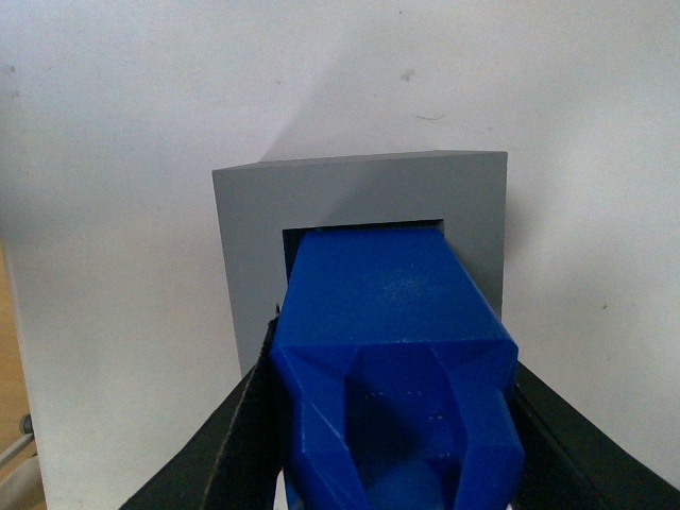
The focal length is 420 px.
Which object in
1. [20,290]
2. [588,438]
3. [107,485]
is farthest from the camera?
[107,485]

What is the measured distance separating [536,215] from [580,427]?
163mm

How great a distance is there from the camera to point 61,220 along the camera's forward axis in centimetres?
20.9

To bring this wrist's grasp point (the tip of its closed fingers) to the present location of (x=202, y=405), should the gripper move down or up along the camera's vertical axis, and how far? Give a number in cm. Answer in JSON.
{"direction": "down", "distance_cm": 5.7}

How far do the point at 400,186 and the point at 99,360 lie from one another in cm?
19.5

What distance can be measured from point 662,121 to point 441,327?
207 millimetres

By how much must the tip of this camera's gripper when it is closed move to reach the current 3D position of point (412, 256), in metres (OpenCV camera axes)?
(0.010, -0.023, 0.007)

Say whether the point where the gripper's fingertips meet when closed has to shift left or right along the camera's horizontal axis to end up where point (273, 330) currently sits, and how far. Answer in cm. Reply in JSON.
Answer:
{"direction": "left", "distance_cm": 2.2}

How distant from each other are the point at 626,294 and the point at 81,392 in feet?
0.984

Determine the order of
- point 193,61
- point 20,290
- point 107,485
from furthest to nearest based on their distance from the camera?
point 107,485 > point 20,290 > point 193,61

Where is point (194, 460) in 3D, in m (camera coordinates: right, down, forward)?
(-0.022, 0.030, 0.063)

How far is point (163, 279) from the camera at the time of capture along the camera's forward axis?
216 mm

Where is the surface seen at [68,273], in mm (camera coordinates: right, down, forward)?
(-139, 7, 215)

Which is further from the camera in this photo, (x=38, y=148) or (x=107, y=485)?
(x=107, y=485)

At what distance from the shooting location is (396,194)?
4.76 inches

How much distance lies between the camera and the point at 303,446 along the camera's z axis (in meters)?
0.066

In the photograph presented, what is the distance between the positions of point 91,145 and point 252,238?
0.429 ft

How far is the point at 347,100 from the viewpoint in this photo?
0.652ft

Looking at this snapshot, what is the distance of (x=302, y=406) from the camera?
0.069 metres

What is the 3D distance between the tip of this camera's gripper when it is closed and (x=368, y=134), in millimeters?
131

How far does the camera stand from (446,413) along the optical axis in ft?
0.237

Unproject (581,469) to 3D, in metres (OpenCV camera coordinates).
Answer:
(0.036, 0.031, 0.062)

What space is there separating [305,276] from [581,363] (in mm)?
203

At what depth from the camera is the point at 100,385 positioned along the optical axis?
8.98 inches

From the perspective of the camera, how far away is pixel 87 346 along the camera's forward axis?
0.223 metres

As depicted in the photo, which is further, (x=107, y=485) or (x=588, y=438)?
(x=107, y=485)
